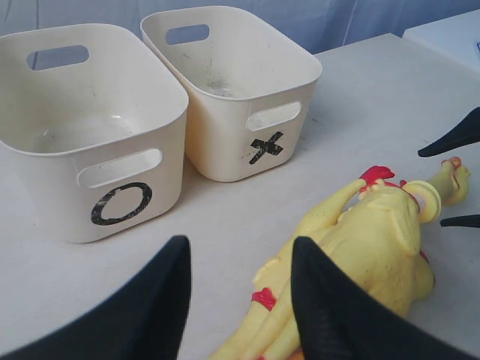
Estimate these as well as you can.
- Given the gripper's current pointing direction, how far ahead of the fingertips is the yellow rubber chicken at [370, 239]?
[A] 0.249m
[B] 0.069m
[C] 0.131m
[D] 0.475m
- C
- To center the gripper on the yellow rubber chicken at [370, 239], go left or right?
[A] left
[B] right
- B
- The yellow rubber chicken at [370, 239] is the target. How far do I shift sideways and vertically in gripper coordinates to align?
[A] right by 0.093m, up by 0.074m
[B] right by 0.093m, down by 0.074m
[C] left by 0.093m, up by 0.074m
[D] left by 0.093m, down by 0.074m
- B
